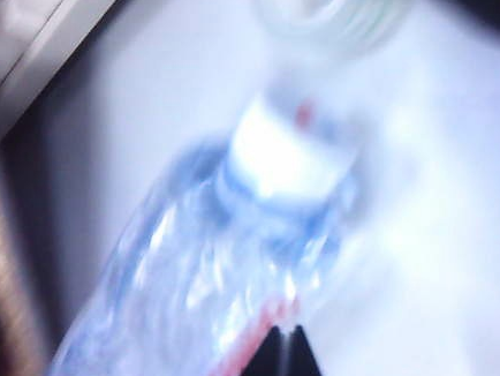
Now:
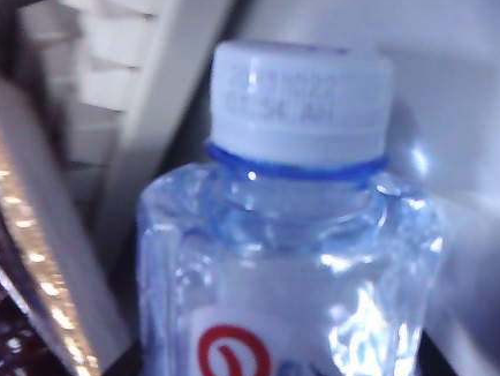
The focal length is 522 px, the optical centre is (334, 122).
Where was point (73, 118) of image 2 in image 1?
out of view
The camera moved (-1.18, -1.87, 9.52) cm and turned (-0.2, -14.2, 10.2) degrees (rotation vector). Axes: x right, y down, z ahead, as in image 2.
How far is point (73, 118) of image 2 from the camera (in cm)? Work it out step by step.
In image 1: out of view, so can't triangulate
Depth by eye ~ 14.8 cm
